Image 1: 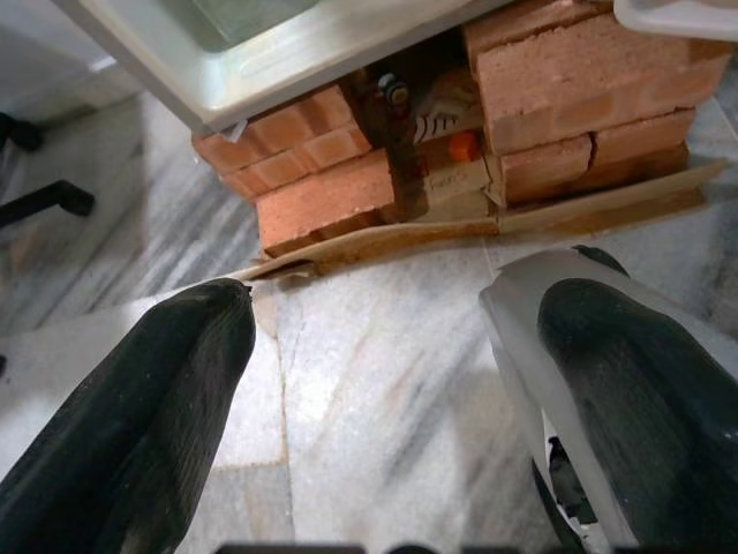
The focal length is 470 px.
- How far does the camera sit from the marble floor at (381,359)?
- 60.3 cm.
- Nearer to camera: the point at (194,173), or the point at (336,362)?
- The point at (336,362).
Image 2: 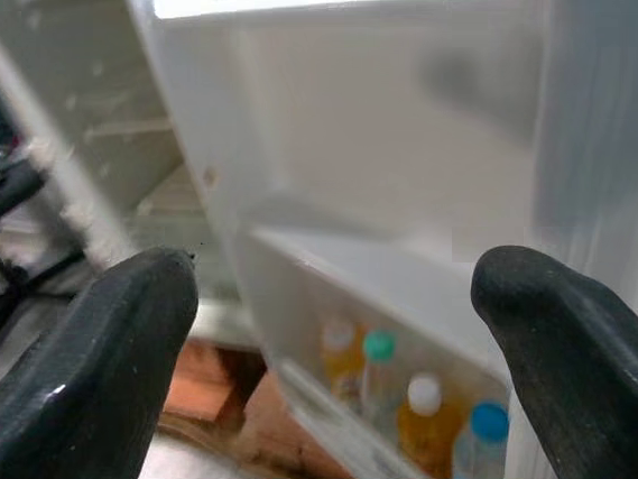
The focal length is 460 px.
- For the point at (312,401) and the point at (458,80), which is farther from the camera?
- The point at (312,401).
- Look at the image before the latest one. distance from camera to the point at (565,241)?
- 56.8 cm.
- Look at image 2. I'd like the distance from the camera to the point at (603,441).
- 6.6 cm.
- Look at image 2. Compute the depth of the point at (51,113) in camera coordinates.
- 71.5 cm.
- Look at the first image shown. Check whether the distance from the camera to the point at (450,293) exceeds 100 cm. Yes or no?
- No.
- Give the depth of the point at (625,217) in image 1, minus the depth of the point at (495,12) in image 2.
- 38.3 cm.
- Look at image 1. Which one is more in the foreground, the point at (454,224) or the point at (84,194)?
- The point at (454,224).
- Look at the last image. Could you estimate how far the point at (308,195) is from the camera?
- 45.9 cm.
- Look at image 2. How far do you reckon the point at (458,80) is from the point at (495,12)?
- 9.2 cm.
